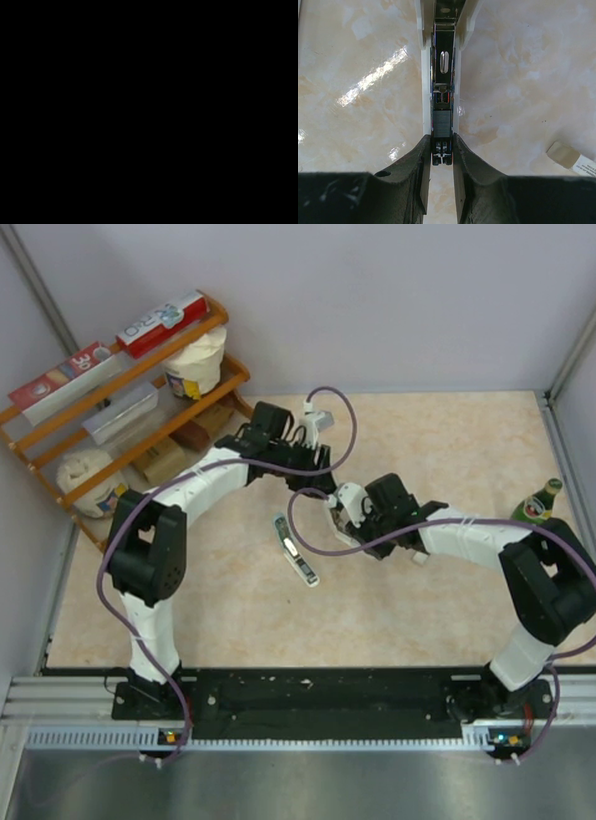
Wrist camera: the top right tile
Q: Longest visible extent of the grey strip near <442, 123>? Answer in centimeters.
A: 2.0 centimeters
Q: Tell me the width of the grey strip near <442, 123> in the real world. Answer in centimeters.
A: 1.3 centimeters
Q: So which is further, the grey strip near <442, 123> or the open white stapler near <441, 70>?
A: The grey strip
